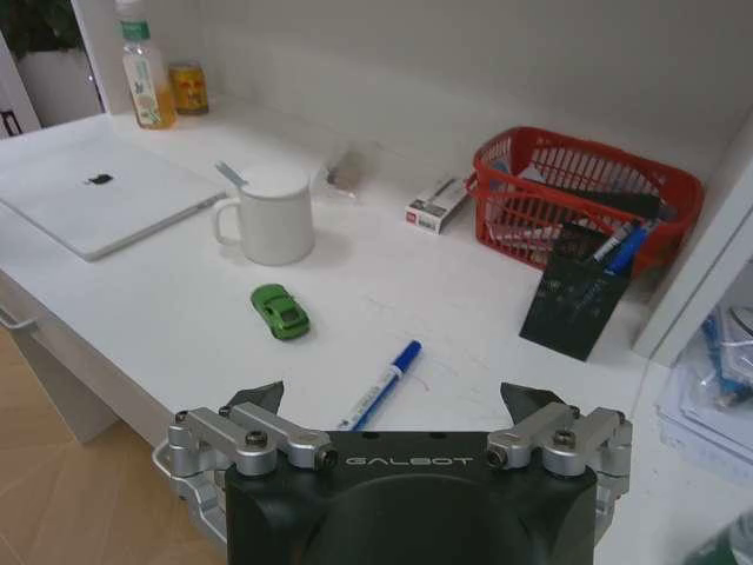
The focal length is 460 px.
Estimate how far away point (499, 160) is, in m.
0.631
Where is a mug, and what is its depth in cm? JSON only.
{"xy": [277, 218], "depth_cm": 52.0}
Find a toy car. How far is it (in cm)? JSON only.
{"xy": [281, 310], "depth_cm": 46.8}
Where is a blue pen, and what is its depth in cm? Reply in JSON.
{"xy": [379, 381], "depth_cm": 42.8}
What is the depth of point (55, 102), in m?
2.260
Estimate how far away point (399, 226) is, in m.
0.646
